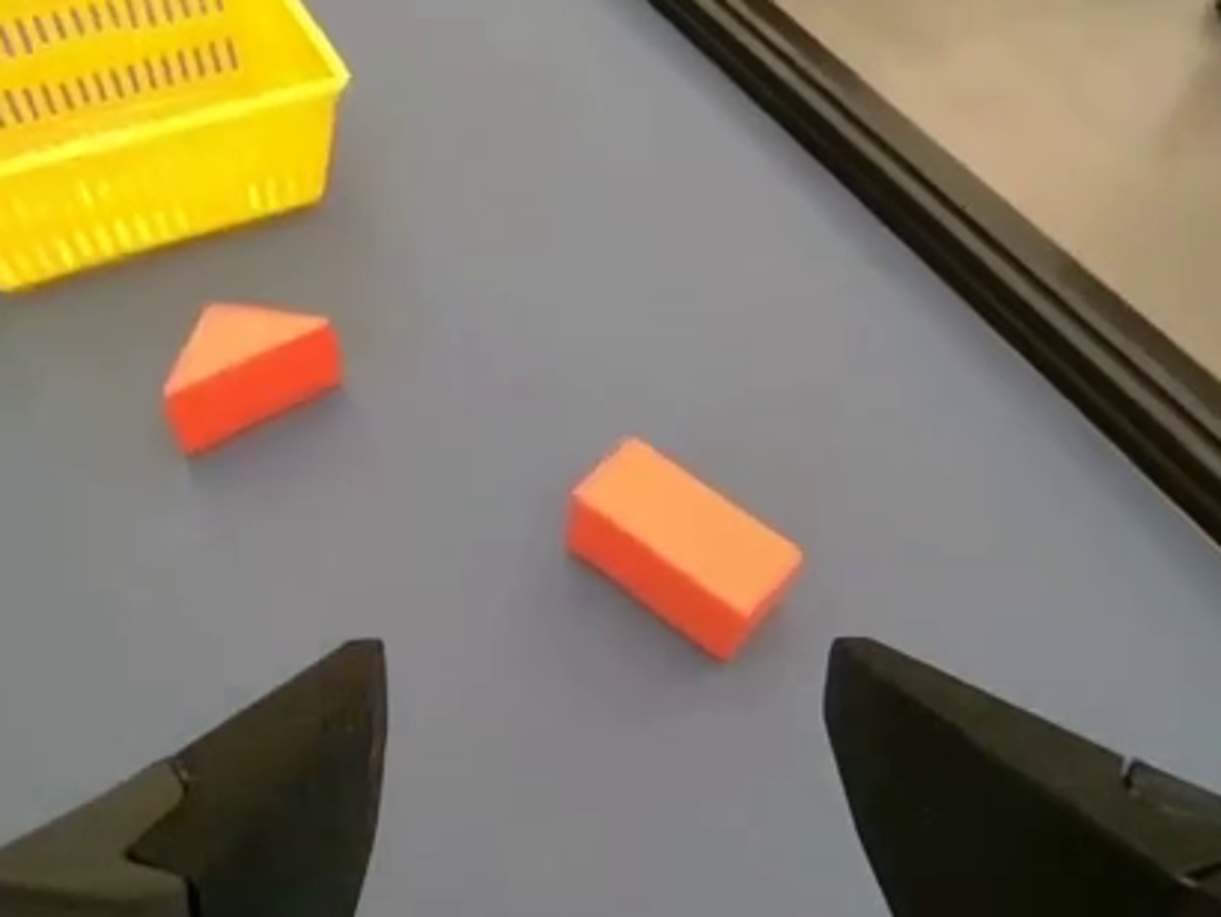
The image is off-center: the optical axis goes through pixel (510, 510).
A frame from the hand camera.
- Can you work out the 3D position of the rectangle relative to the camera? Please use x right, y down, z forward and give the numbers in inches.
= [1.9, 0.4, 10.4]
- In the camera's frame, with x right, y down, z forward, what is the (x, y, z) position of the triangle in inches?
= [-3.2, -1.7, 11.7]
